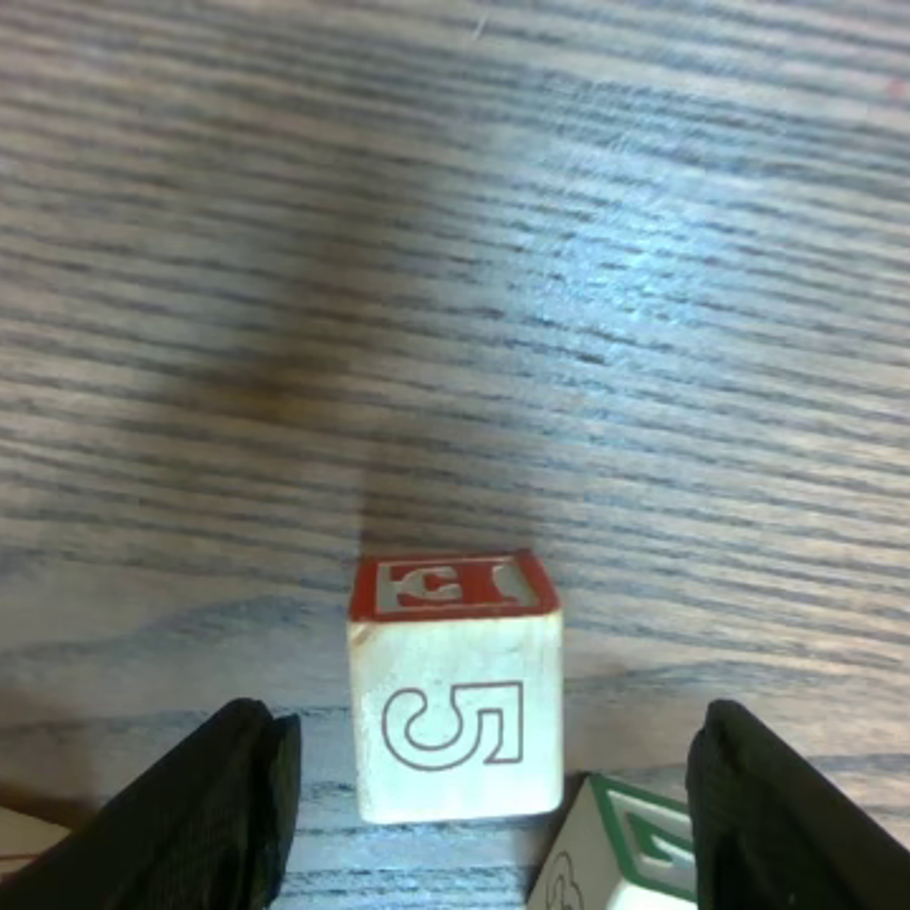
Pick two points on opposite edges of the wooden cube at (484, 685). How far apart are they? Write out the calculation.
Physical size ~ 2.9 cm
Endpoints: (351, 691), (560, 682)
Size in the image = sqrt((560 - 351)**2 + (691 - 682)**2) = 209 px
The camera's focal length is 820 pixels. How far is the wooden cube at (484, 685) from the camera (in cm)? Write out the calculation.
Depth = focal length * physical size / size in the image = 820 * 2.9 / 209 = 11.4 cm
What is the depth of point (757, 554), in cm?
14.4
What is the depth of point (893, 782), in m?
0.154
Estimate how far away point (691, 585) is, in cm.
14.5
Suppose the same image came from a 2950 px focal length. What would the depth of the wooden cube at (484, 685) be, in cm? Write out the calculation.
Depth = focal length * physical size / size in the image = 2950 * 2.9 / 209 = 40.9 cm
